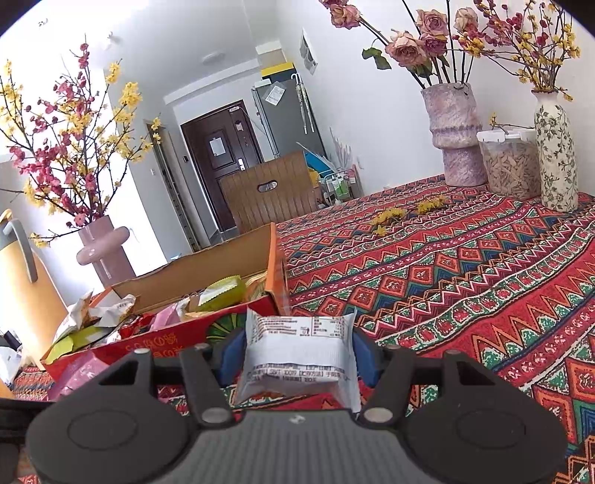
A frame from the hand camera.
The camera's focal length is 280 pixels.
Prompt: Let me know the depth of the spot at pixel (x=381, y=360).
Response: Roughly 3.5 inches.

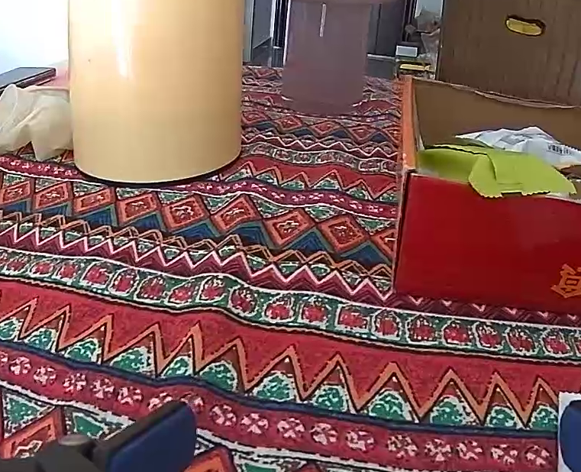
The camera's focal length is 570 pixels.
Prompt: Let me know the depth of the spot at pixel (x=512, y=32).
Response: Roughly 46.0 inches.

